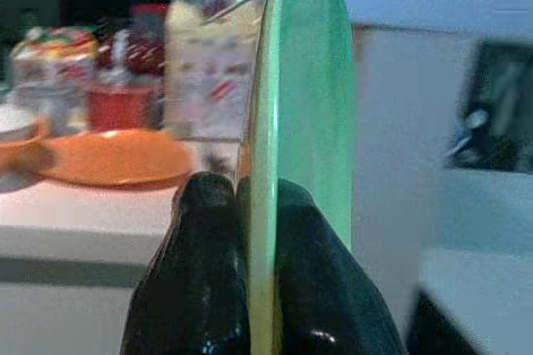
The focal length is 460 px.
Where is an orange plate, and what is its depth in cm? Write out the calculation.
Location: (162, 163)
Edge pixels: (26, 164), (186, 153)
Span in the image = √((186 − 26)² + (164 − 153)²) = 160 px
Real span ≈ 21.2 cm
Depth = focal length × real span / span in the image = 460 × 21.2 / 160 = 61.0 cm
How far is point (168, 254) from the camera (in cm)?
6.8
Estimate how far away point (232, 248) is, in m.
0.065
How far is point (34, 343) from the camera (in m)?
0.478
